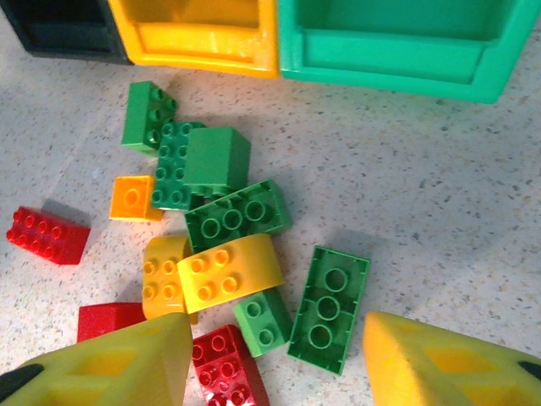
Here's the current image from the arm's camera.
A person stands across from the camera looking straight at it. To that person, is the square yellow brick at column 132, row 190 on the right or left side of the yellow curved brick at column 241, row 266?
Right.

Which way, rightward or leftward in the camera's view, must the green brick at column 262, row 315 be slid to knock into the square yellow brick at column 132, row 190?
Leftward.

